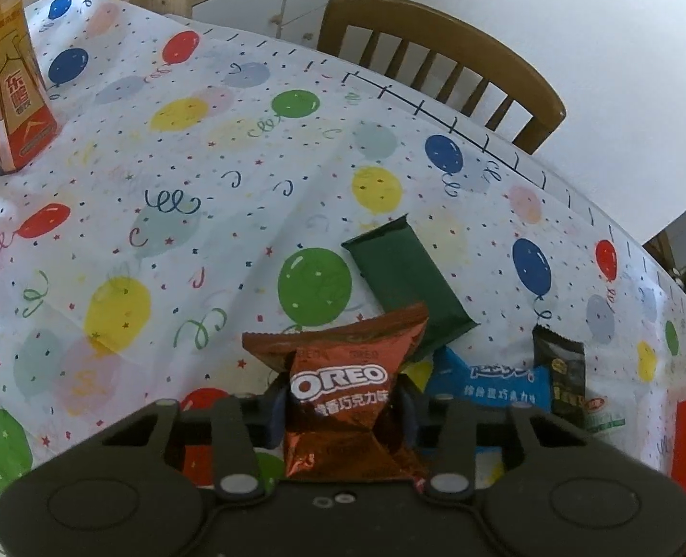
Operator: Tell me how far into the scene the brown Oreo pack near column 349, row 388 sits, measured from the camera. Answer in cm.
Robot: 12.2
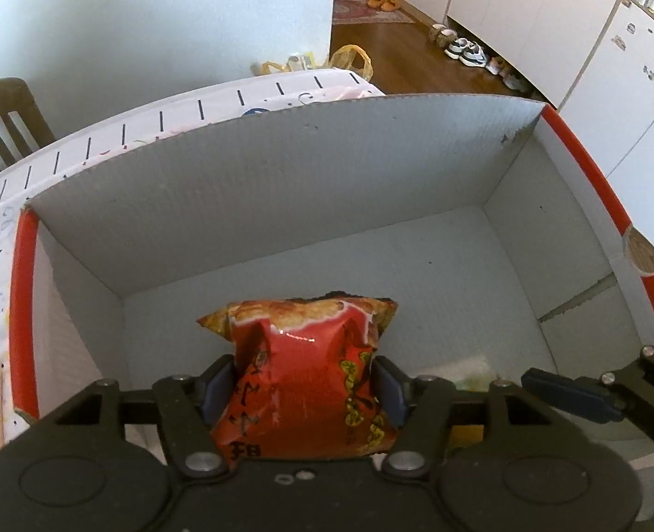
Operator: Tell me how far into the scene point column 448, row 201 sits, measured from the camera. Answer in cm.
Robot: 22.7
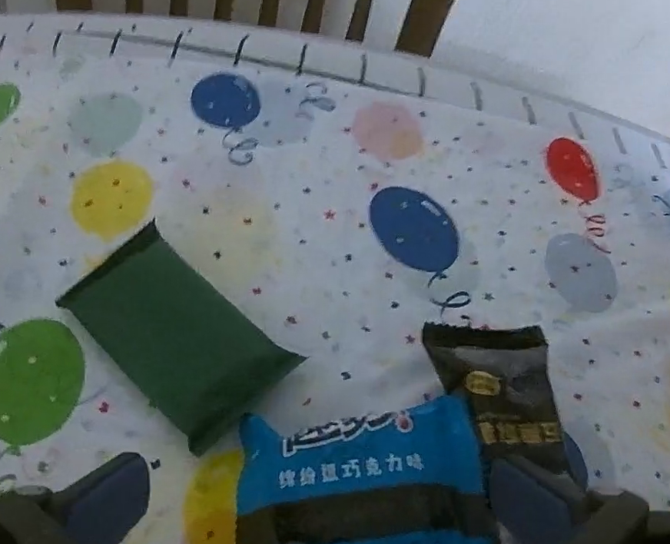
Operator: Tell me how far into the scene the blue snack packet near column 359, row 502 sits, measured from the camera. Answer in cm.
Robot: 15.4
